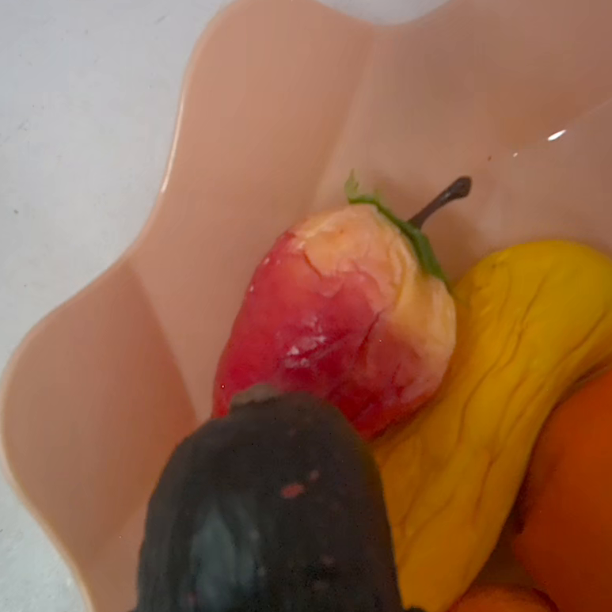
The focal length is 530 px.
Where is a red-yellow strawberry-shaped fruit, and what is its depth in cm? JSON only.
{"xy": [343, 324], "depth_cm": 12.4}
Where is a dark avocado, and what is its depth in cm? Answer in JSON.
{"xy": [260, 537], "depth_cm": 7.1}
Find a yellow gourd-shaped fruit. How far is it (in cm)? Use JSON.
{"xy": [507, 391], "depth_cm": 13.7}
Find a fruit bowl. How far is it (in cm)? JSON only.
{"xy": [564, 45], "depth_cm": 14.8}
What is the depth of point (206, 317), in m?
0.149
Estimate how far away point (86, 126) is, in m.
0.192
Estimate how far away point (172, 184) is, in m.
0.135
